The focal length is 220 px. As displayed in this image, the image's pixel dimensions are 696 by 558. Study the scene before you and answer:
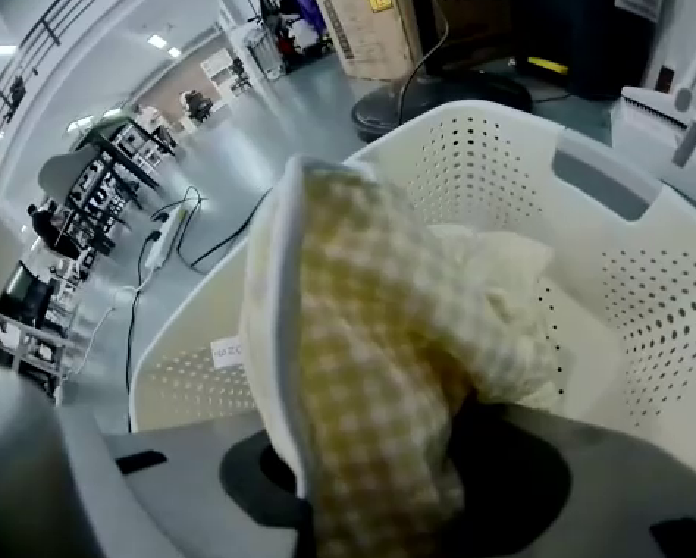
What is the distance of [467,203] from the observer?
0.202 meters

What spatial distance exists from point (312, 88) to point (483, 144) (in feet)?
3.893

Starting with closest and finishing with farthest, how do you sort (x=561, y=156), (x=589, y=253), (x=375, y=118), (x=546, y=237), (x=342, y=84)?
(x=589, y=253)
(x=546, y=237)
(x=561, y=156)
(x=375, y=118)
(x=342, y=84)

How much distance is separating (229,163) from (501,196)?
0.885 meters

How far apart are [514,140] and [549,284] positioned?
0.143 meters

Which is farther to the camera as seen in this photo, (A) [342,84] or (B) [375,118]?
(A) [342,84]

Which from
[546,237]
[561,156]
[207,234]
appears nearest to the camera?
[546,237]

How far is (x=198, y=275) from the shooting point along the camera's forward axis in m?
0.448

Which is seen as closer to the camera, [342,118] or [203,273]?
[203,273]

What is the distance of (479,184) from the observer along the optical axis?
177 mm

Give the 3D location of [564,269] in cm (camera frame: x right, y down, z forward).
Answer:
(19.5, -1.0, 14.3)

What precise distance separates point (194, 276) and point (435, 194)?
1.632ft

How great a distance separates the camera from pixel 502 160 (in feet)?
0.459

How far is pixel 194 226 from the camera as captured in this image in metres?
0.588

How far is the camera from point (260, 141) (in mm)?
725

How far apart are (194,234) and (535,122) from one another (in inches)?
28.11

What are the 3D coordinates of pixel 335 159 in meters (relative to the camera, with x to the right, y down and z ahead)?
(-0.032, -0.248, 0.436)

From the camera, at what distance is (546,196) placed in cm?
12.2

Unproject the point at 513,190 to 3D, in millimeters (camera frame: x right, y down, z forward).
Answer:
(138, -79, 149)

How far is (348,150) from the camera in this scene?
1.427 feet

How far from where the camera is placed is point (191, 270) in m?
0.473

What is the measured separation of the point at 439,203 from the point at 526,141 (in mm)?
97

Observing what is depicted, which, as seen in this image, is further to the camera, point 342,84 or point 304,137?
point 342,84
